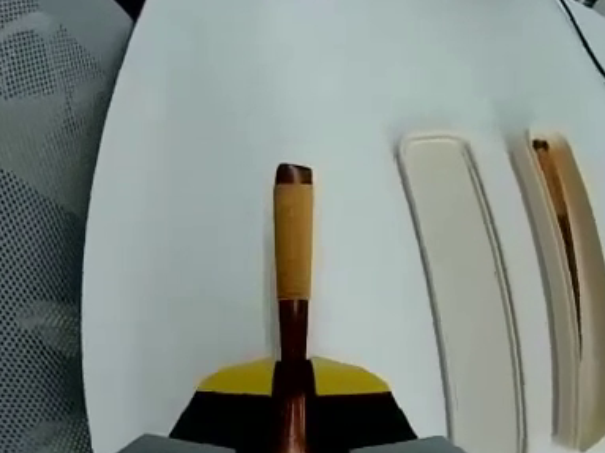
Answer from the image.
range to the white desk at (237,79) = 21.5 cm
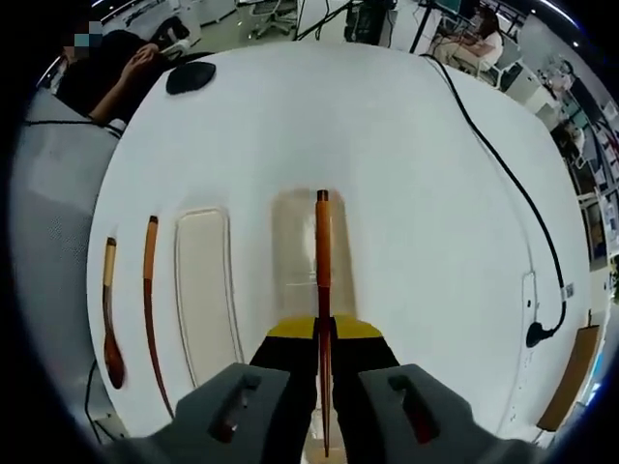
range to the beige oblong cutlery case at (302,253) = 15.3 cm
